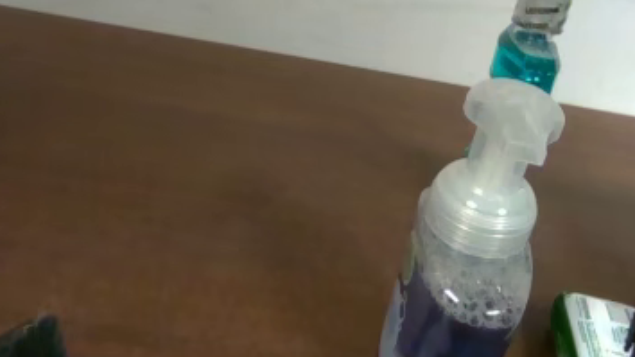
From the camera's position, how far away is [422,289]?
234 mm

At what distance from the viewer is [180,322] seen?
0.314m

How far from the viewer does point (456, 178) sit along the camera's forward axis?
228 mm

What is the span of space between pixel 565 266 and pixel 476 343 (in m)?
0.193

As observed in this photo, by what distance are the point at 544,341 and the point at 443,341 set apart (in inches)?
5.16

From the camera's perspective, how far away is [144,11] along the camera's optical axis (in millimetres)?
622

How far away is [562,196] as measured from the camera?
45.5 cm

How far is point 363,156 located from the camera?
0.468 meters

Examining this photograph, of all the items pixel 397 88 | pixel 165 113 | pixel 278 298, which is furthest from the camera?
pixel 397 88

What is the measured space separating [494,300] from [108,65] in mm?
443

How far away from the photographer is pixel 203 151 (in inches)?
17.64

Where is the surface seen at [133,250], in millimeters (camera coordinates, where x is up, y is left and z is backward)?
(-42, 107, -353)

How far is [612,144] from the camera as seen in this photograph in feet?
1.784

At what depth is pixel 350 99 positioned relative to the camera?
0.556 meters

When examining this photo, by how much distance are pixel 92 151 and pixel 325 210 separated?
17.5 centimetres

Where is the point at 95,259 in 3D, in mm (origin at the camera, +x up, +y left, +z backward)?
(-45, 126, -345)

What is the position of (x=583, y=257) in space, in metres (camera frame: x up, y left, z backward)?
(-0.055, -0.185, -0.397)

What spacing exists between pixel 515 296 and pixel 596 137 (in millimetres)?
397

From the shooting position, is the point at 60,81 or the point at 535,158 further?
the point at 60,81

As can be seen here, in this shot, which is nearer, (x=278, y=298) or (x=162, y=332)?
(x=162, y=332)

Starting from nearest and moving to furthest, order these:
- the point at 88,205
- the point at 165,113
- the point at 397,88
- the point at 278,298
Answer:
1. the point at 278,298
2. the point at 88,205
3. the point at 165,113
4. the point at 397,88

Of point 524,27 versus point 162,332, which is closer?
point 162,332
